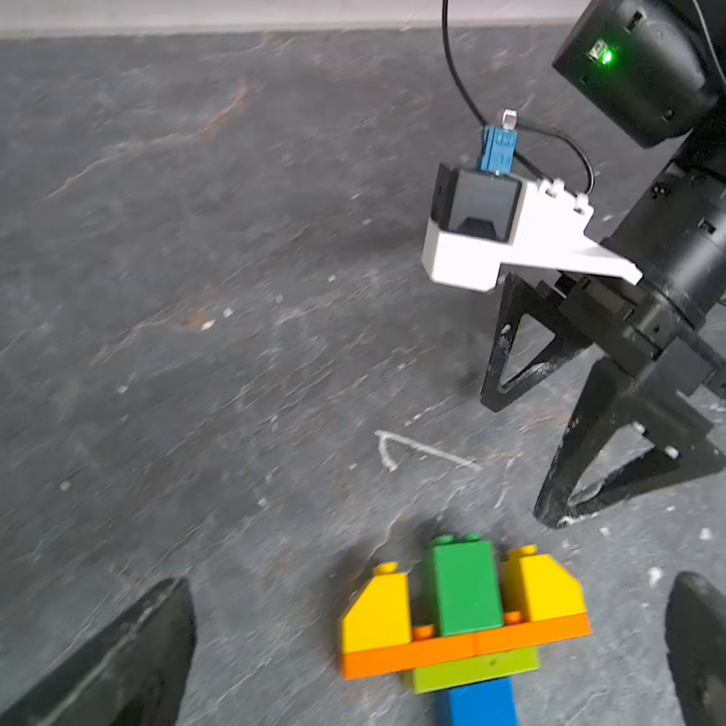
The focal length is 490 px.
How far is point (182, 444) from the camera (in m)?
0.278
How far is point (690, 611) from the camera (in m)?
0.088
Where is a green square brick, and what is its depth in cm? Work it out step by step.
Pixel: (462, 569)
Edges: (427, 588), (497, 577)
Size in the image = sqrt((497 - 427)**2 + (588 - 577)**2) = 71 px
Actual size ~ 3.7 cm
Depth = focal length * actual size / size in the image = 490 * 3.7 / 71 = 25.5 cm
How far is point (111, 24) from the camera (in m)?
0.415
